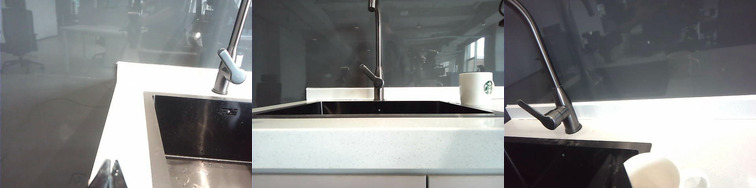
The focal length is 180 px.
Operator: How far from the camera would you say the faucet located at (563,117) is?
Robot: 48.3 cm
Operator: What depth does the camera see the mug located at (652,172) at?
Robot: 25.4 cm
Operator: How much further from the camera does the surface at (530,127) appear to be than the surface at (727,80)?
Robot: 19.8 cm
Operator: Estimate how far from the lens the surface at (551,58) is.
Robot: 53.3 cm
Operator: Figure out whether the surface at (747,158) or the surface at (627,72) is nearer the camera.
Robot: The surface at (747,158)
Operator: Give me the range from the camera to the surface at (588,119).
Robot: 58.0 cm
Operator: Report the depth value at the surface at (612,30).
Robot: 44.2 cm
